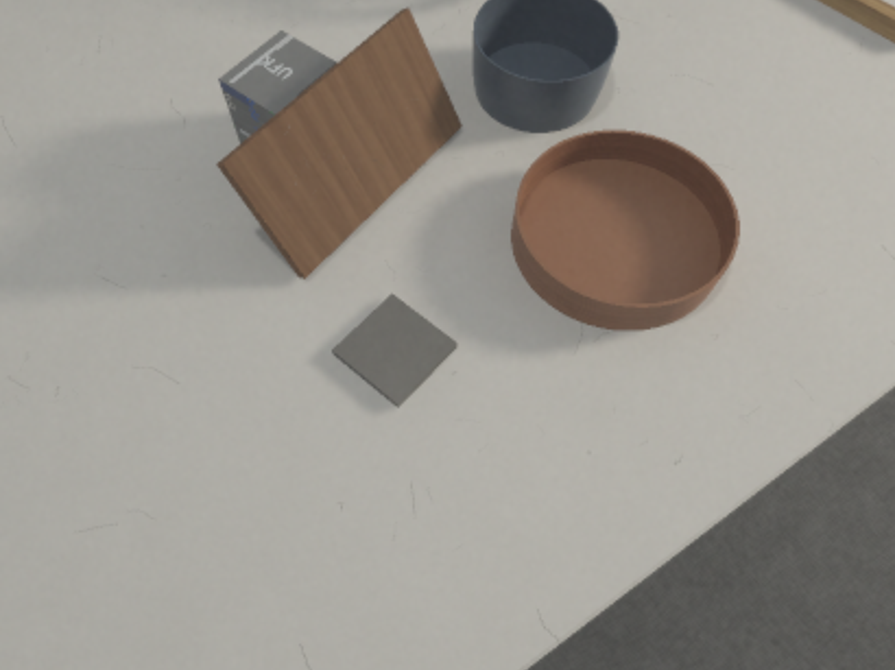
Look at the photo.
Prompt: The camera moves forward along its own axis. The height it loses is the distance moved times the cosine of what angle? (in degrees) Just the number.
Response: 30

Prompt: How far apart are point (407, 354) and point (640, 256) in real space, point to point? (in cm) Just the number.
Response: 15

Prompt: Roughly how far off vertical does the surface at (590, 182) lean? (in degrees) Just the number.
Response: 90

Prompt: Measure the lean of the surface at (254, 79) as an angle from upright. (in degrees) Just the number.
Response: 90

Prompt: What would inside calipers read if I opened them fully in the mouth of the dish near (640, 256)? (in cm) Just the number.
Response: 12

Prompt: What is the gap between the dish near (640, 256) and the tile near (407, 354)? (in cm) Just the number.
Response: 6

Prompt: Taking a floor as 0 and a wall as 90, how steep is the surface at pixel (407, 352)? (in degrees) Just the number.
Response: 0

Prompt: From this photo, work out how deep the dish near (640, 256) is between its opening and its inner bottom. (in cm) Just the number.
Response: 2

